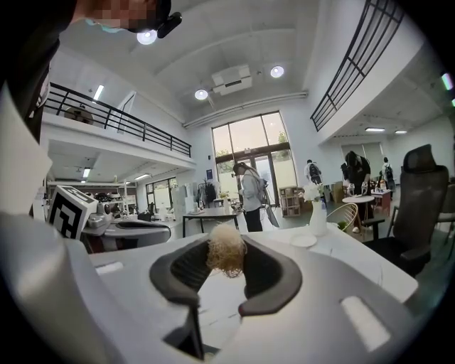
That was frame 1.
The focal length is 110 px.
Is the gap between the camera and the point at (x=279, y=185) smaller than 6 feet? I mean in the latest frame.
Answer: no
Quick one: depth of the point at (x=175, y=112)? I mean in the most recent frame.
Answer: 13.8 feet
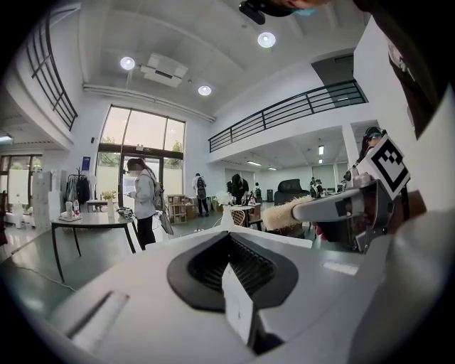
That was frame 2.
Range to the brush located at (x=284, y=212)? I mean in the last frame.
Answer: 0.5 feet
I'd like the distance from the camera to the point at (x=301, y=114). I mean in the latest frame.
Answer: 7.7 feet
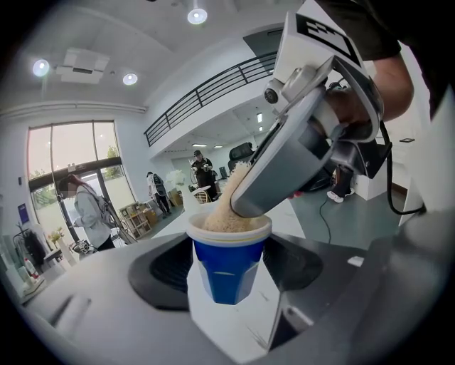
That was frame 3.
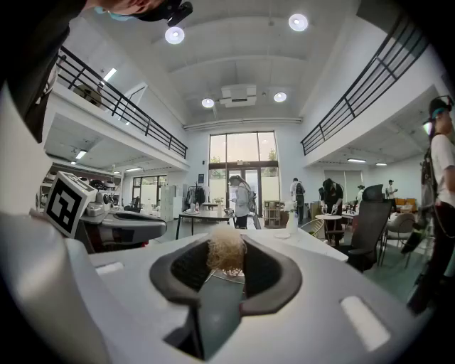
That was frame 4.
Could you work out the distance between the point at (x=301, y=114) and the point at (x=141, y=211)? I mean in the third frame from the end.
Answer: 13.3 feet
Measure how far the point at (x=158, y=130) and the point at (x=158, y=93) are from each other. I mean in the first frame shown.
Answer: 5.6 feet
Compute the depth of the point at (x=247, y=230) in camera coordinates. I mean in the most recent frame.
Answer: 3.4 feet
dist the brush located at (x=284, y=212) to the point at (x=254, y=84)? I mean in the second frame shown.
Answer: 16.9 feet
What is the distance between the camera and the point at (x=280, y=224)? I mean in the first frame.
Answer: 8.3 feet
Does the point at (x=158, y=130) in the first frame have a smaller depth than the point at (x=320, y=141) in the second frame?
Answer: no
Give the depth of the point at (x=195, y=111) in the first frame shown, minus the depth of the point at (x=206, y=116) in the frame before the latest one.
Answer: 6.7 feet
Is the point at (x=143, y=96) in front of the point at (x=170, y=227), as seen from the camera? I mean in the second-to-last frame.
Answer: no
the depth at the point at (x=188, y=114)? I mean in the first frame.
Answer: 16.4 feet
